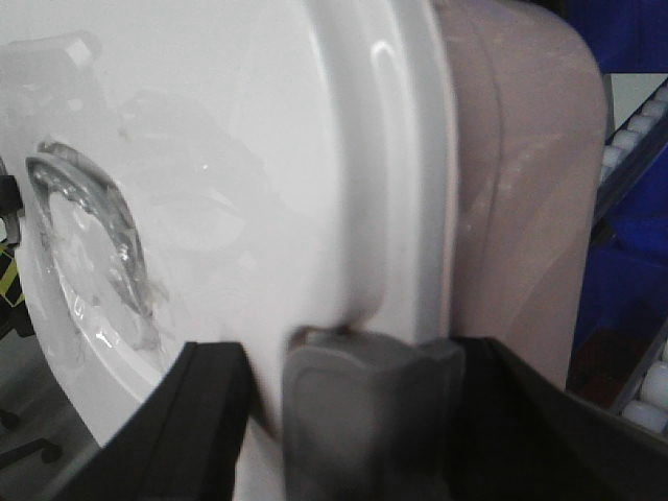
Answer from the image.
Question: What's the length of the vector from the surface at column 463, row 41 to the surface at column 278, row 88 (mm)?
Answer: roughly 36 mm

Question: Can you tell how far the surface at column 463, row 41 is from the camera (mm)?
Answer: roughly 98 mm

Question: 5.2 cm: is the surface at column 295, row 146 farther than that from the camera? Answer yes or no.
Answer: yes

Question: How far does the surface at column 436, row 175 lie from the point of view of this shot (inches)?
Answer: roughly 3.5 in

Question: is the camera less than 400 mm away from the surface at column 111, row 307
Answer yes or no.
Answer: yes

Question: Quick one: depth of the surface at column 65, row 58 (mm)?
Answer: roughly 143 mm

